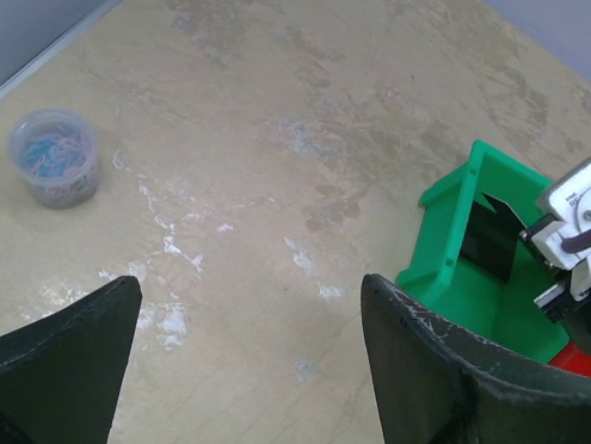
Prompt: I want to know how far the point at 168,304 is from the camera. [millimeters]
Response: 365 mm.

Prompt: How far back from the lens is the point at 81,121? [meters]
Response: 0.333 m.

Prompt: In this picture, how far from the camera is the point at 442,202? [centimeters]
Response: 43.5 cm.

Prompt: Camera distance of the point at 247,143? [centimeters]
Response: 43.2 cm.

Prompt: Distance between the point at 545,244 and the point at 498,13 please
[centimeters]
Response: 48.3 cm.

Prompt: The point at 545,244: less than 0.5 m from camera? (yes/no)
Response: Yes.

